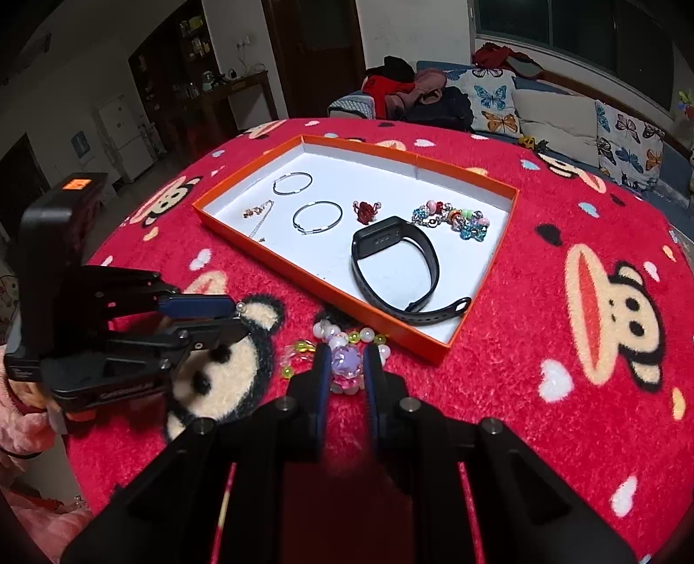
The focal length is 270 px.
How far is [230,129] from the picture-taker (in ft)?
8.385

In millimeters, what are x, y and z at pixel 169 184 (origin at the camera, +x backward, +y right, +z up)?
(-431, -357, 197)

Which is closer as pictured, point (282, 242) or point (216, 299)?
point (216, 299)

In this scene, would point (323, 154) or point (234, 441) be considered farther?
point (323, 154)

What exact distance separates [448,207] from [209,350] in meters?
0.236

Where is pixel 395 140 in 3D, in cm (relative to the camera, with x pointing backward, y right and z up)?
(-37.3, 7.5, 22.1)

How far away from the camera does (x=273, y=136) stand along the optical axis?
1.579 ft

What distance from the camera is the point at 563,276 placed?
17.9 cm

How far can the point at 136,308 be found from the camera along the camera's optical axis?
0.153m

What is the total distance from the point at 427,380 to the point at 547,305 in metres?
0.116

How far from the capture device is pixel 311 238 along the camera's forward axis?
9.46 inches

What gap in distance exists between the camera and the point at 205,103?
5.131ft

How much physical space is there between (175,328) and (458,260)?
21.0 centimetres

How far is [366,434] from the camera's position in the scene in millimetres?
134

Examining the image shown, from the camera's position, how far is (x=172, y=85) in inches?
108.15

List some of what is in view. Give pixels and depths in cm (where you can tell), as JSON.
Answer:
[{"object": "orange tray", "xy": [383, 325], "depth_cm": 15.7}, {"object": "black smart band", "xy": [394, 261]}, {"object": "beaded bracelet", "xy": [346, 362]}]

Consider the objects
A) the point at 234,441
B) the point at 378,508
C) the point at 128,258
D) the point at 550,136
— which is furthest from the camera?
the point at 550,136

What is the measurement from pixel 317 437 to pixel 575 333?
19.6cm
